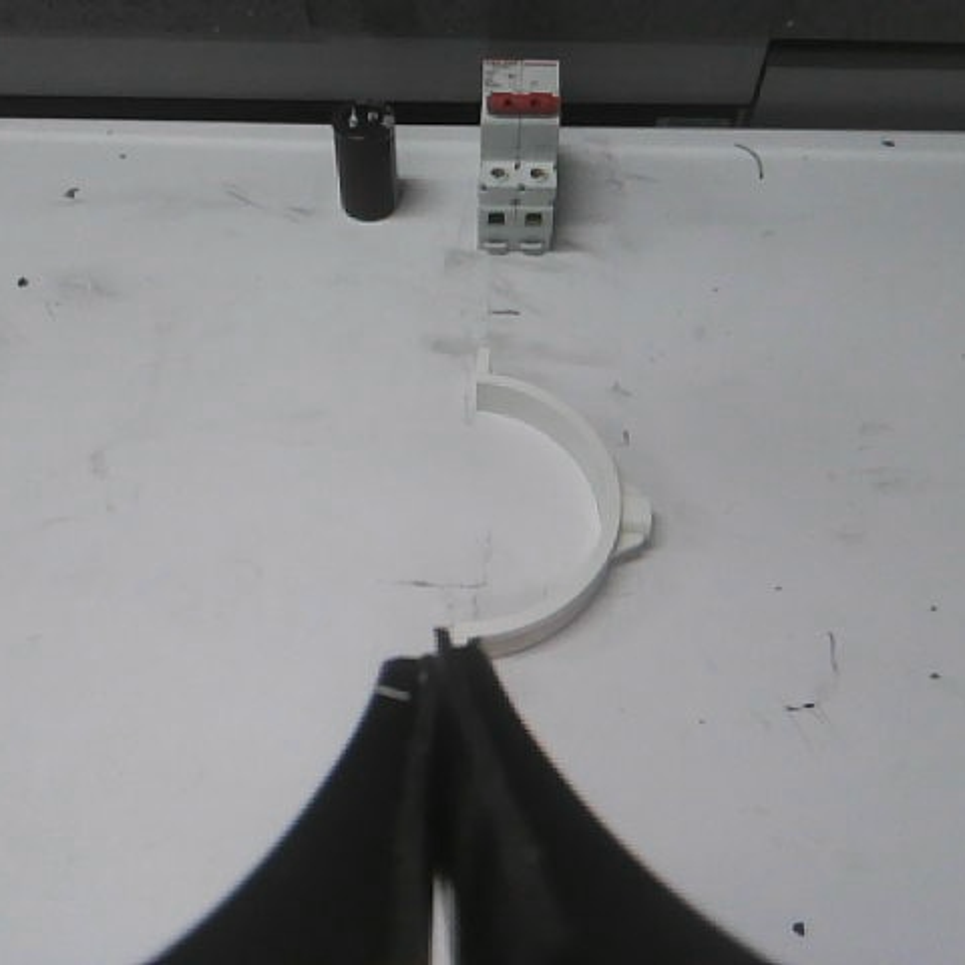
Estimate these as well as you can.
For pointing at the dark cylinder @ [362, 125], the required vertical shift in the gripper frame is up.
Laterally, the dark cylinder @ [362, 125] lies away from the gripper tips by 3.3 cm to the left.
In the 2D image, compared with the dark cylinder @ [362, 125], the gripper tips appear lower.
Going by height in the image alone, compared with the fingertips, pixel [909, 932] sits lower.
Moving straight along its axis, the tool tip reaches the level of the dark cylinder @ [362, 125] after 38.7 cm.
